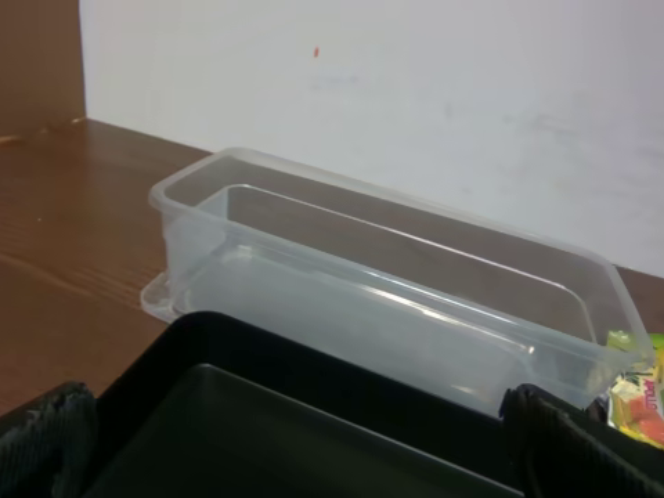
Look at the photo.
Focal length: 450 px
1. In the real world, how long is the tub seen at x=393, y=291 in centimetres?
28.8 cm
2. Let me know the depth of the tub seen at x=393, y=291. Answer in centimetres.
26.2 cm
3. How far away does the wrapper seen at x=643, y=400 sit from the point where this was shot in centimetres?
33.3 cm
